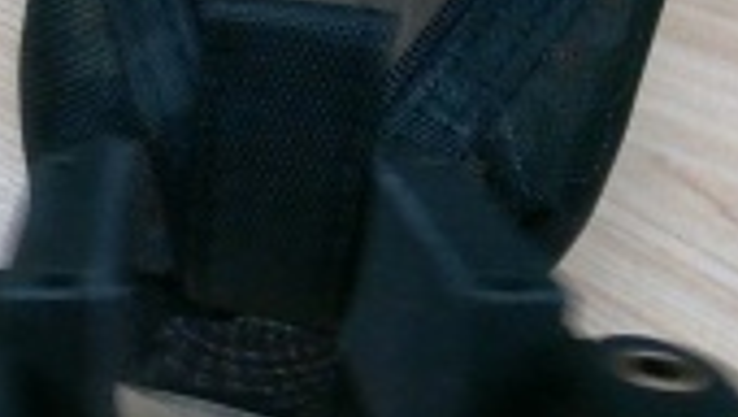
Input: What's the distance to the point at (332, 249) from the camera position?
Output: Approximately 9.7 cm
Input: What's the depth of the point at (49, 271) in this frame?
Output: Approximately 7.2 cm
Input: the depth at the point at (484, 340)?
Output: Approximately 7.7 cm
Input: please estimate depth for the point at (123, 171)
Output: Approximately 8.9 cm
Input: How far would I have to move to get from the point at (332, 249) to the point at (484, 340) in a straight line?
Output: Approximately 2.4 cm
